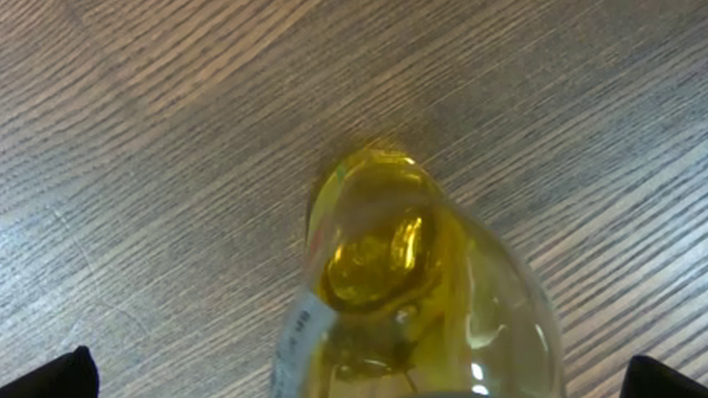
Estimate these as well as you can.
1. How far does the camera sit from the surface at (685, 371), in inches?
8.6
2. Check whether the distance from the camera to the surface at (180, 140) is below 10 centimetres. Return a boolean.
false
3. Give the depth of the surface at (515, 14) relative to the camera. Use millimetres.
190
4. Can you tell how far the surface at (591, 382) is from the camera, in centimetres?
21.7
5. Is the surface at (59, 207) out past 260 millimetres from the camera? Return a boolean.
false
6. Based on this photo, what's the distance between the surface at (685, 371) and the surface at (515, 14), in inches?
6.2
